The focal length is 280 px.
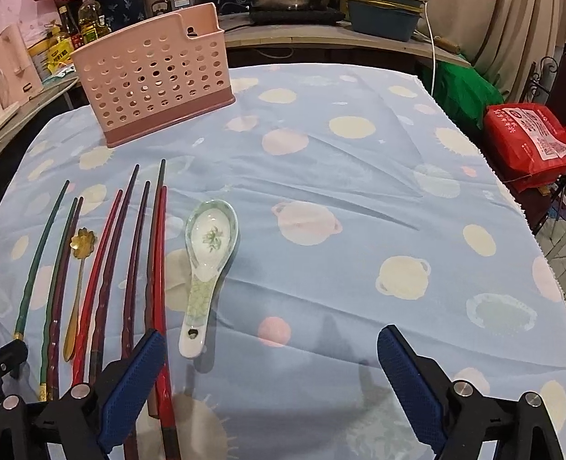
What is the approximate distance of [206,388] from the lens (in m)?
0.137

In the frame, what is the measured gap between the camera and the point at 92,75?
9.50 inches

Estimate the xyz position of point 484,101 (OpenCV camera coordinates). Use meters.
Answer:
(0.678, -0.451, 0.702)

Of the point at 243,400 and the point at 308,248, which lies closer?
the point at 243,400

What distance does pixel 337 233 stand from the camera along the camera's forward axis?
0.668 ft

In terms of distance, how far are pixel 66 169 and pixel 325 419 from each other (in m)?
0.409

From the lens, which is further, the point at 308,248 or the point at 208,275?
the point at 308,248

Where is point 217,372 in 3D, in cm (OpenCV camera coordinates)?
(-3.7, 8.1, 14.3)

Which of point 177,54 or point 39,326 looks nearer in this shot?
point 39,326

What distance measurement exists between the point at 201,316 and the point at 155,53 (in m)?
0.300

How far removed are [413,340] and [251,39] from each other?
66.8cm

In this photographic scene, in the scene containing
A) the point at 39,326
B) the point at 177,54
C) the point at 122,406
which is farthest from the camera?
the point at 177,54

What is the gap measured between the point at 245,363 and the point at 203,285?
0.055 m

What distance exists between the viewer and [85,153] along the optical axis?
1.042ft

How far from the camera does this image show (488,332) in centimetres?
14.7

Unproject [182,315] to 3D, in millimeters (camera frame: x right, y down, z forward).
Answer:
(-64, 54, 167)

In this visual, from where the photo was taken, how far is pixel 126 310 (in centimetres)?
16.8

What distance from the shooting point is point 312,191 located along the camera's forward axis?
233 millimetres

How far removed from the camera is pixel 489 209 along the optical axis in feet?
0.722

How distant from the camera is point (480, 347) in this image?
5.56 inches

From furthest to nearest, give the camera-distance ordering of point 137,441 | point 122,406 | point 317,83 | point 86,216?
point 317,83 > point 86,216 > point 137,441 > point 122,406

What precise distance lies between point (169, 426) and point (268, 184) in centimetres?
19.6

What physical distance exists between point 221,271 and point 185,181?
11.1cm
